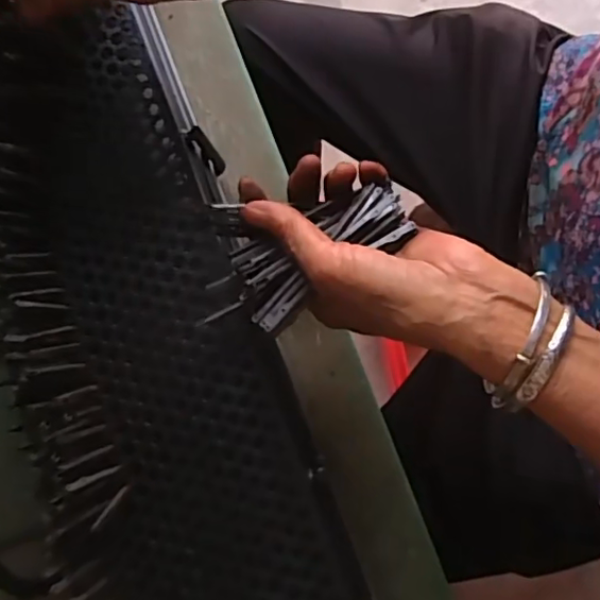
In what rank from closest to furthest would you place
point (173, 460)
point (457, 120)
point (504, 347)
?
1. point (504, 347)
2. point (173, 460)
3. point (457, 120)

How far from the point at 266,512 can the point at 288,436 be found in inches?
1.60

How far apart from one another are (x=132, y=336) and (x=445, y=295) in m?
0.179

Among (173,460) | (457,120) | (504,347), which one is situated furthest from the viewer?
(457,120)

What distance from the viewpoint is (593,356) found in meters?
0.280

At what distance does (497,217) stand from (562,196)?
9.1cm

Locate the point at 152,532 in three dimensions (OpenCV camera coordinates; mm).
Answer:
(-79, 123, 351)

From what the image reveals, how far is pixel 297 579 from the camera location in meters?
0.337

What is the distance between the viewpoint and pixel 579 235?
0.374 m

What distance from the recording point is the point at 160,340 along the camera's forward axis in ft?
1.175

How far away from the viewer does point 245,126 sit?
0.453 metres

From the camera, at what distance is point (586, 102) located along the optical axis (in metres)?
0.406

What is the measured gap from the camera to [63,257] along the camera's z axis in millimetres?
371

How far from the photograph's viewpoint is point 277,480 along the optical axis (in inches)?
13.36

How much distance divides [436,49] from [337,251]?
28.8 centimetres

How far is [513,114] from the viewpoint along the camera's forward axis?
47.2 cm

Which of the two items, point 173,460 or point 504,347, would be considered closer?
point 504,347

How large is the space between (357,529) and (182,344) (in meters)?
0.169

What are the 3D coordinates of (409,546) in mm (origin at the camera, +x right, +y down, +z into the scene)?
(71, 155, 412)

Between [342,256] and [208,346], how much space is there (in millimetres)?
106

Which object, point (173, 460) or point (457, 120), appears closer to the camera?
point (173, 460)

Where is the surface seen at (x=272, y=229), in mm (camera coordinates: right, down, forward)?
(-14, -38, 322)
